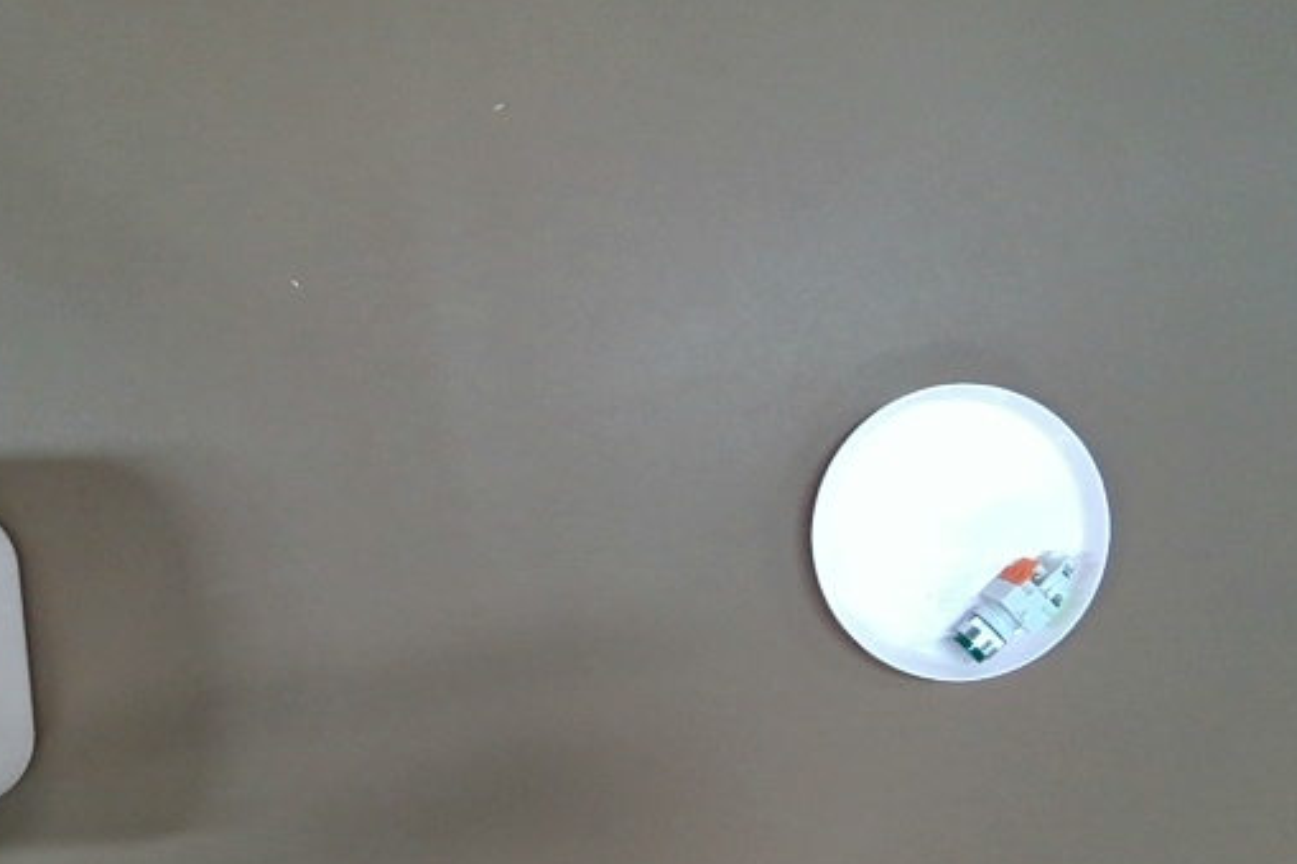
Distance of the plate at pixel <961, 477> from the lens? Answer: 62.1 cm.
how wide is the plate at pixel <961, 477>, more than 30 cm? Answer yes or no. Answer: No.
